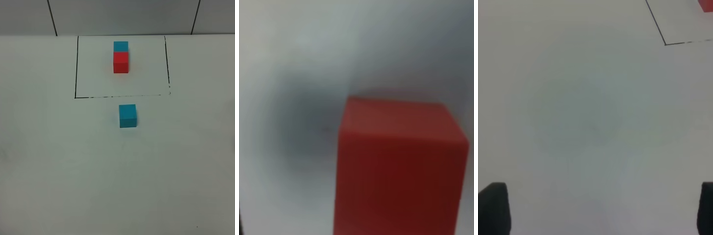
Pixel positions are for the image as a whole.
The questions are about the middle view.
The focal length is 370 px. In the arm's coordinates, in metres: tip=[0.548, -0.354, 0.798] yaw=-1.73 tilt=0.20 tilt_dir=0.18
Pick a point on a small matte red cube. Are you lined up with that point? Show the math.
Small matte red cube: pixel (397, 176)
Going straight down, the gripper lands at: (367, 204)
Offset right in the image ≈ 0.009 m
Offset up in the image ≈ 0.011 m
Image right, in the arm's axes = (cos(yaw), sin(yaw)) = (cos(-1.73), sin(-1.73)) = (-0.159, -0.987)
Image up, in the arm's axes = (-sin(yaw), cos(yaw)) = (0.987, -0.159)
Move = offset right × image right + offset up × image up = 0.009 × (-0.159, -0.987) + 0.011 × (0.987, -0.159) = (0.009, -0.011) m
Target = tip + move = (0.548, -0.354) + (0.009, -0.011) = (0.557, -0.365) m
Distance to move = √(0.009² + (-0.011)²) = 0.014 m
Lined up (within 0.02 m)? 0.014 < 0.02, so yes
